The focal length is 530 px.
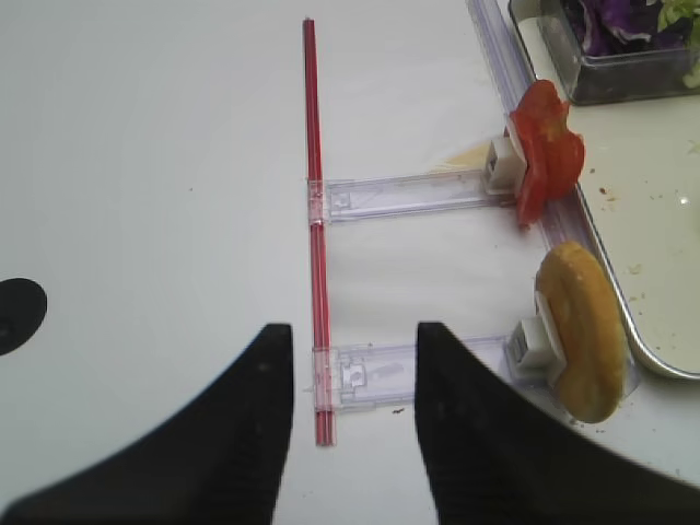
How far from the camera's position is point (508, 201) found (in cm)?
39.4

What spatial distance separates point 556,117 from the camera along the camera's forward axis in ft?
1.214

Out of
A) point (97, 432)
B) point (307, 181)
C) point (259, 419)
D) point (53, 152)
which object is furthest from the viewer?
point (53, 152)

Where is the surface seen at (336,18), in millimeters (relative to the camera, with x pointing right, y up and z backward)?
(-15, 215, -529)

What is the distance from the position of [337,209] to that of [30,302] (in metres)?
0.226

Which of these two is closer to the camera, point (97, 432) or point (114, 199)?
point (97, 432)

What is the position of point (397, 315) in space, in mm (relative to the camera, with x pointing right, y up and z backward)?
(30, -52, -352)

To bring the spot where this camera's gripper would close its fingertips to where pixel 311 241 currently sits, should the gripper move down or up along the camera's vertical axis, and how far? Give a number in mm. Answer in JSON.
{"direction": "up", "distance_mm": 25}

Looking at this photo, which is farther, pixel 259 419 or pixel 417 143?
pixel 417 143

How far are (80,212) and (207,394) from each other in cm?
38.6

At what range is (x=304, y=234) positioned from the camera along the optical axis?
0.393m

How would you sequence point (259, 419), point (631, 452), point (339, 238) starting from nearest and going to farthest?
1. point (259, 419)
2. point (631, 452)
3. point (339, 238)

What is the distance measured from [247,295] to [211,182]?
110 mm

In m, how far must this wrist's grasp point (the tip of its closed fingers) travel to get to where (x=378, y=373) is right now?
0.220

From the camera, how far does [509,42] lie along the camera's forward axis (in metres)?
0.490

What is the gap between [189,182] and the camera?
16.90 inches

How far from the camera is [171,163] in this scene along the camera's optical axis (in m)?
0.442

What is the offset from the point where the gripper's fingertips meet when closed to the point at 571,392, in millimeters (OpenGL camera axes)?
(112, -52, -156)

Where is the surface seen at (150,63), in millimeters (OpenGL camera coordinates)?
(-191, 164, -512)

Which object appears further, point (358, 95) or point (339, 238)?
point (358, 95)

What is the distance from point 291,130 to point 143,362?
21.6 centimetres

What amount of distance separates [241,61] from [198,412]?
1.548 ft

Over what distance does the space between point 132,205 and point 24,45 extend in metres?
0.262

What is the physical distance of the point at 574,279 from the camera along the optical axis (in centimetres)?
25.9

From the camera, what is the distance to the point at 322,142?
0.442 m

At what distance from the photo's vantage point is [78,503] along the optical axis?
5.5 cm

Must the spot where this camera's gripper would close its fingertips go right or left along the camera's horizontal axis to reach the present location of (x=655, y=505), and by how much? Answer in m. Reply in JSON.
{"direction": "right", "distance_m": 0.029}
